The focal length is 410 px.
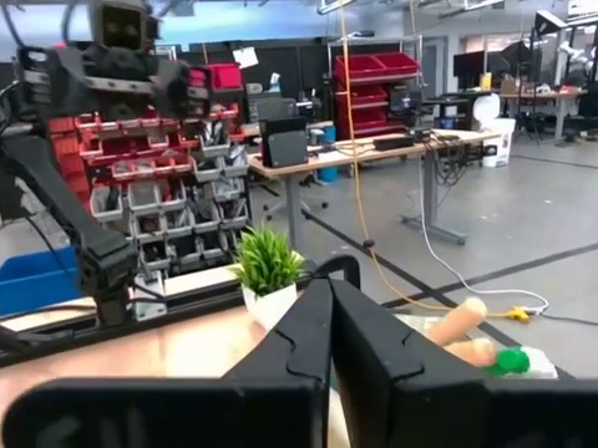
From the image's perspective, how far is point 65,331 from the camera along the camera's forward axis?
63.7cm

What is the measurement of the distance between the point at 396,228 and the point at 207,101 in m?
3.180

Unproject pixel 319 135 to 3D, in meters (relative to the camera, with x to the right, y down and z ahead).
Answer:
(0.188, -0.831, 3.771)

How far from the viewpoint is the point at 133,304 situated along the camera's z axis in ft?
2.260

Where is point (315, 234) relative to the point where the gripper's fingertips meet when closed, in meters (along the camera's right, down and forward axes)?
(0.135, 0.074, 3.400)

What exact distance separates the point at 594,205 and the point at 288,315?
169.84 inches

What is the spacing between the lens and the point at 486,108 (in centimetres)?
490.4

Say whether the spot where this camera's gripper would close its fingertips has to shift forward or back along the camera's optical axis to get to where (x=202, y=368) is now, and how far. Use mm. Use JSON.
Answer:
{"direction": "forward", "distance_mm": 457}

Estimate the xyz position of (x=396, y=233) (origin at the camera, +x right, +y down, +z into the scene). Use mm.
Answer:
(806, 78, 3356)

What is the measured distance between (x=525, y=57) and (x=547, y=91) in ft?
1.924

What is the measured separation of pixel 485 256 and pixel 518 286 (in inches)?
16.98

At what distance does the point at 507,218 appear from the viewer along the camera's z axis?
3.448 meters

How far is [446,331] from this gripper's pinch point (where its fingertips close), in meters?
0.207

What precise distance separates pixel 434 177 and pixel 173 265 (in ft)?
6.567

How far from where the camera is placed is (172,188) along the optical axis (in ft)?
7.508

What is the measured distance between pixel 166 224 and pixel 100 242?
168.1cm

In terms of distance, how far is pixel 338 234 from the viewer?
11.355 ft

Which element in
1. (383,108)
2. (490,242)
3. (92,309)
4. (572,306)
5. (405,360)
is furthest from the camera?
(383,108)

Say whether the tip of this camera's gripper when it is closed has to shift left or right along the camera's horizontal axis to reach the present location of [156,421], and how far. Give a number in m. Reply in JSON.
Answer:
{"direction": "left", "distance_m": 0.020}

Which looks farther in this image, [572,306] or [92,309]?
[572,306]

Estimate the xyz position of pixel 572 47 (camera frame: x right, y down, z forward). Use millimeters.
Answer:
(3647, -2353, 5439)

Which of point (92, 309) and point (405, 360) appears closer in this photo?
point (405, 360)

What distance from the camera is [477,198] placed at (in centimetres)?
402.5

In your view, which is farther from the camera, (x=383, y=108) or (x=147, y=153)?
(x=383, y=108)

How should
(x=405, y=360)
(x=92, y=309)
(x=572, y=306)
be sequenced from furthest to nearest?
1. (x=572, y=306)
2. (x=92, y=309)
3. (x=405, y=360)

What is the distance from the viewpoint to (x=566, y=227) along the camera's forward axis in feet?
10.373

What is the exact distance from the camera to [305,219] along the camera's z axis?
12.780ft
